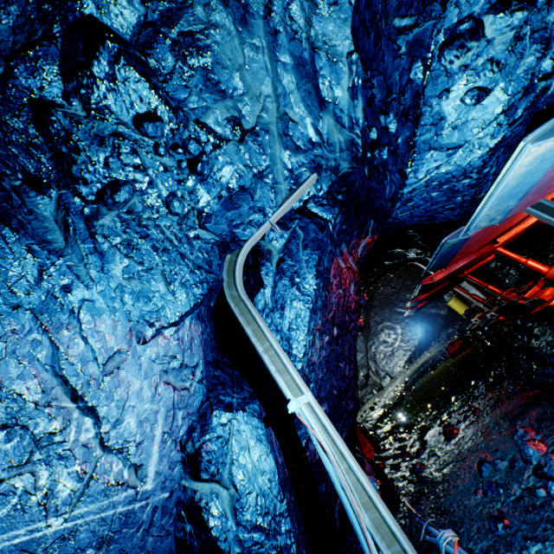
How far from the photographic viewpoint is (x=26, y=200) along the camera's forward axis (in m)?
1.84

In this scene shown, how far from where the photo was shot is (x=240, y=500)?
2293mm

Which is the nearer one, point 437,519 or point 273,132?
point 273,132

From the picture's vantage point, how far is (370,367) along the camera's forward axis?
17969 millimetres

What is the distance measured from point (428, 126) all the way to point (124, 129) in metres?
2.20

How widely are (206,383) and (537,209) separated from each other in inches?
171

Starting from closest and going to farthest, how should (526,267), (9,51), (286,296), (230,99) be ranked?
(9,51), (230,99), (286,296), (526,267)

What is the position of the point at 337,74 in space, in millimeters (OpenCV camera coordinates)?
(490, -1655, 2258)

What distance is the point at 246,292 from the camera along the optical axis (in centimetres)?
332

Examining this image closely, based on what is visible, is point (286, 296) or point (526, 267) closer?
point (286, 296)

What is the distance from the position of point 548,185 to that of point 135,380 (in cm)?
431

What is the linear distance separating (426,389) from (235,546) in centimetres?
985

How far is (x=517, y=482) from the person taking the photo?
289cm

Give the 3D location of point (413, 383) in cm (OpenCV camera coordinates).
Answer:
(627, 492, 1274)

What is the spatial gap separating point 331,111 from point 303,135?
0.33 metres

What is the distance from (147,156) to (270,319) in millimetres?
1984

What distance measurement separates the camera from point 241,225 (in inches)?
121

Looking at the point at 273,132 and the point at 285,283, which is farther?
the point at 285,283

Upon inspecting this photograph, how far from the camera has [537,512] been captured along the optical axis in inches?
95.9

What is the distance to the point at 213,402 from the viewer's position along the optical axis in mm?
2682

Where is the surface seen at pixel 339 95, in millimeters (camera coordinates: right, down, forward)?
(546, -1579, 2412)

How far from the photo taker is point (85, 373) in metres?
1.89

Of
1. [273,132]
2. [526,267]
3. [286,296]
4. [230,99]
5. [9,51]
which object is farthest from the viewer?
[526,267]
